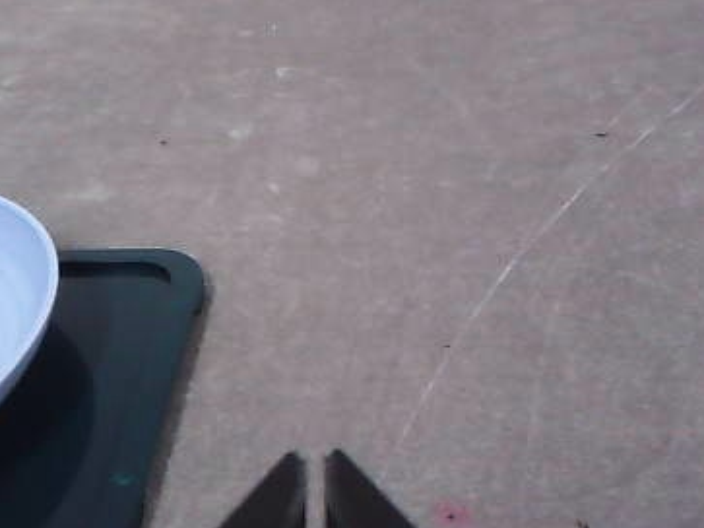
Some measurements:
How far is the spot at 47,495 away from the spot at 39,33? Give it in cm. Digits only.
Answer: 41.6
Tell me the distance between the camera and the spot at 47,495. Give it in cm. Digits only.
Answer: 25.6
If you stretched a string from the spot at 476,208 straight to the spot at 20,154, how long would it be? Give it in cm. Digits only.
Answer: 23.3
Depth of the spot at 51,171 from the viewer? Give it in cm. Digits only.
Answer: 42.9
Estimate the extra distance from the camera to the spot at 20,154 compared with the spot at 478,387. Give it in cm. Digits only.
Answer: 14.5
